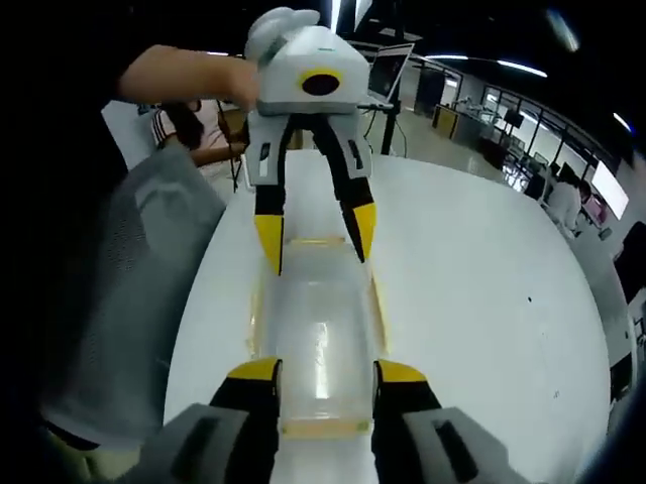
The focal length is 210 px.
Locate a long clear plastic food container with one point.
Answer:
[318,323]

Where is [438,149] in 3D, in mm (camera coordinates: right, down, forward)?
(1917, -1829, 2849)

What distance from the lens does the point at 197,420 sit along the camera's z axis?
44 millimetres

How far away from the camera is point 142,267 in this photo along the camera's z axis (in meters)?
0.20

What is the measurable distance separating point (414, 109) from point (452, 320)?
21.031ft

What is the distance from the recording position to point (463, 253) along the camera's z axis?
0.33 m

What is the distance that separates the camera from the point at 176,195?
0.27m

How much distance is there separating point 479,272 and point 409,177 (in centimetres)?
30.4

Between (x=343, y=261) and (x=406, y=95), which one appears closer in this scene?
(x=343, y=261)

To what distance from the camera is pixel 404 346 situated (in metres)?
0.22

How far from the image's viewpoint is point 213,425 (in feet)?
0.15

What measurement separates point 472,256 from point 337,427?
0.35 m

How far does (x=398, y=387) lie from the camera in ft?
0.25

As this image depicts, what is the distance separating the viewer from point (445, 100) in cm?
379.3

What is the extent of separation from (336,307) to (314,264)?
71 mm

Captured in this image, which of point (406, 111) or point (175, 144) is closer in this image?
point (175, 144)

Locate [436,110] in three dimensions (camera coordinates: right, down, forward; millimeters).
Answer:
(2611, -3452, 3530)

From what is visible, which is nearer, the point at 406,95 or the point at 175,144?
the point at 175,144
